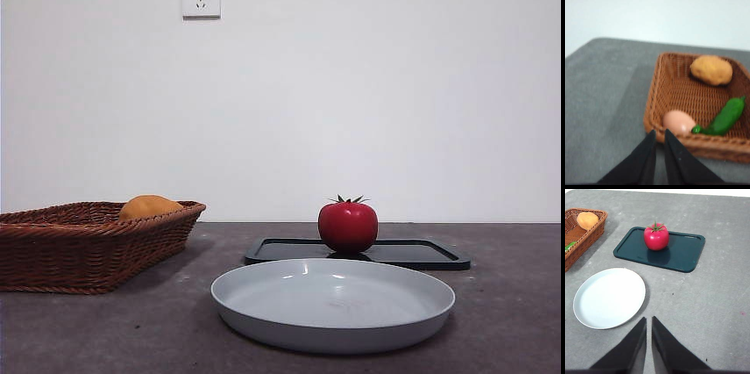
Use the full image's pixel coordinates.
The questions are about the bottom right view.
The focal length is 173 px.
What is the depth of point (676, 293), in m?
0.438
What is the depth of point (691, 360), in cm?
7.1
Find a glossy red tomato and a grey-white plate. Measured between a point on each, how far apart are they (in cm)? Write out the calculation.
Glossy red tomato: at (656, 237), depth ≈ 49.8 cm
Grey-white plate: at (609, 297), depth ≈ 45.3 cm
Gap across the image ≈ 20.9 cm
Depth gap = 49.8 − 45.3 = 4.5 cm
Total distance = √(gap across the image² + depth gap²) = √(20.9² + 4.5²) = 21.4 cm
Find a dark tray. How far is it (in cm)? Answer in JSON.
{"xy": [683, 253], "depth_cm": 52.2}
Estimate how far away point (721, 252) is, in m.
0.509
